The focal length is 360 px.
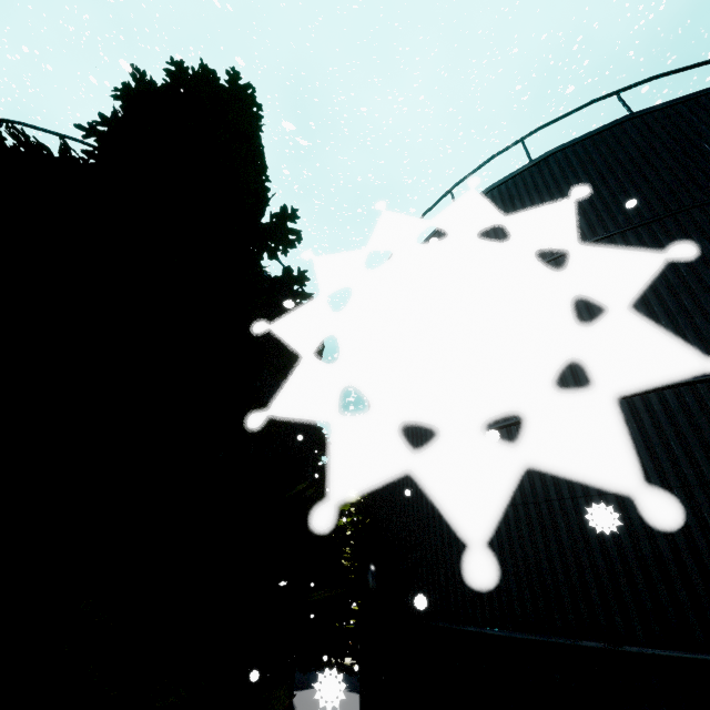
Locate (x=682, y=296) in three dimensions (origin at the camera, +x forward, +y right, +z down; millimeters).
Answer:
(5539, 5115, -909)

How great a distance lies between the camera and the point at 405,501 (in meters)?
8.18

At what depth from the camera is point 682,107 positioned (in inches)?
289

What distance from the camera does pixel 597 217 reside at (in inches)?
274

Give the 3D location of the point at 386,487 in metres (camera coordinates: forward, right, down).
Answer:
(9.31, 0.83, 3.48)

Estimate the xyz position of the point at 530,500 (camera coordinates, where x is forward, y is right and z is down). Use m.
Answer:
(5.68, 2.82, 2.34)

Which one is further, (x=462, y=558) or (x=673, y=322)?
(x=462, y=558)

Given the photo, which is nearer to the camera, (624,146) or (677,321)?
(677,321)

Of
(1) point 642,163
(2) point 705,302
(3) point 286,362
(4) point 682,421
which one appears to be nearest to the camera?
(3) point 286,362

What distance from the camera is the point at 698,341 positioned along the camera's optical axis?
16.9 feet

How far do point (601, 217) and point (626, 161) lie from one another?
1506 mm

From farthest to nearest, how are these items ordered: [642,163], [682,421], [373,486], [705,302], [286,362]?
[373,486]
[642,163]
[705,302]
[682,421]
[286,362]

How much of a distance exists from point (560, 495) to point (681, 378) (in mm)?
2374

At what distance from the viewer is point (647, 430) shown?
5.03 metres

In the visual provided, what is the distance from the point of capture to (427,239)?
10.5 metres

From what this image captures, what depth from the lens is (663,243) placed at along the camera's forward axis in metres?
6.07

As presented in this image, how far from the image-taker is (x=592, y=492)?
5125 mm

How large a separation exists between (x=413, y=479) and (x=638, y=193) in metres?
7.30

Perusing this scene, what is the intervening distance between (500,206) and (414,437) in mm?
5987

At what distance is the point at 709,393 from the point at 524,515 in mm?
3059

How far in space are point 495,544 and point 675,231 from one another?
6.12 metres

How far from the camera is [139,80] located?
5.81 metres
